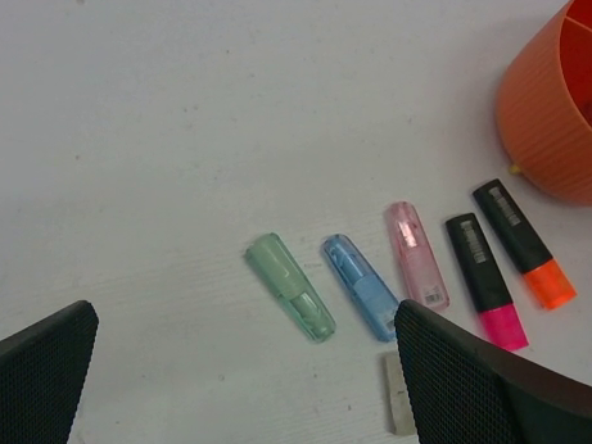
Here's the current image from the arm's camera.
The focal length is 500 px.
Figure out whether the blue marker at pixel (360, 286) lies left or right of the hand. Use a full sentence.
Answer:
To reach the blue marker at pixel (360, 286), the hand has to go right.
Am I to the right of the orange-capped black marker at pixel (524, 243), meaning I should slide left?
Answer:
Nope.
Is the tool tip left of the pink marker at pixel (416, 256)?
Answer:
Yep.
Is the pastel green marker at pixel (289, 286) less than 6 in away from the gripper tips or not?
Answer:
Nope.
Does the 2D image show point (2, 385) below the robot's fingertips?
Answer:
Yep.
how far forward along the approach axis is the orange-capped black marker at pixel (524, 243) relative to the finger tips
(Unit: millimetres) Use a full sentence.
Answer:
Ignoring sideways offset, the orange-capped black marker at pixel (524, 243) is ahead of the fingertips along the gripper's axis by 172 mm.
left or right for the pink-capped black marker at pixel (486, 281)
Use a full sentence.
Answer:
Relative to my fingers, the pink-capped black marker at pixel (486, 281) is on my right.
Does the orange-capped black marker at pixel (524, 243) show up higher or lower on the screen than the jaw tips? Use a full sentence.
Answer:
In the photo, the orange-capped black marker at pixel (524, 243) appears higher than the jaw tips.
